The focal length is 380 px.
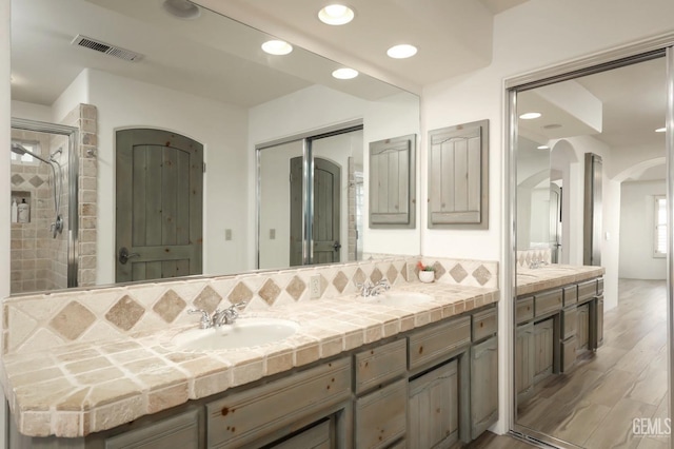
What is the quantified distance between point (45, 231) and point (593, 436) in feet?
9.19

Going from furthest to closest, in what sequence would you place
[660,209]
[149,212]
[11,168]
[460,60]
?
[460,60], [660,209], [149,212], [11,168]

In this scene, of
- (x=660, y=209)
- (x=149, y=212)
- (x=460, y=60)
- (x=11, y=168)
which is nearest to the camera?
(x=11, y=168)

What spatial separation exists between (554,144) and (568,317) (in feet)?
3.51

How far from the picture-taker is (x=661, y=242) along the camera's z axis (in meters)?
1.90

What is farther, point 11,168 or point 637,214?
point 637,214

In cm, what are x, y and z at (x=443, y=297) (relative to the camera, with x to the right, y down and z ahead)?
(60, 41, 216)

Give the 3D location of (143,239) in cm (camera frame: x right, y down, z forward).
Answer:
(-78, 6, 153)

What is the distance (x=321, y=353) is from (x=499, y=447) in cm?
158

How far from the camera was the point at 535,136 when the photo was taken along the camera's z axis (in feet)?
7.92

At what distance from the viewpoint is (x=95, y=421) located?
86 centimetres

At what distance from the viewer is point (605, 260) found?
2168 millimetres

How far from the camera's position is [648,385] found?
6.28 feet

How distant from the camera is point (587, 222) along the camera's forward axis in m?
2.20

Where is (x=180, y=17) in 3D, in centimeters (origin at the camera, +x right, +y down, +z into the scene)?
(-66, -87, 162)

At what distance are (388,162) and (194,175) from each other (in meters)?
1.44

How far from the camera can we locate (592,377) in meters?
2.20

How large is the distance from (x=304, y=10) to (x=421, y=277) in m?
1.82

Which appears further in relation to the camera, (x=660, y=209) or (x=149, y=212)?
(x=660, y=209)

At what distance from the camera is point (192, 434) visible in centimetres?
104

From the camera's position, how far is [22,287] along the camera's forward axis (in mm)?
1253

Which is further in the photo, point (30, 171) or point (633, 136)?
point (633, 136)

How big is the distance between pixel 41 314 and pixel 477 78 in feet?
8.54
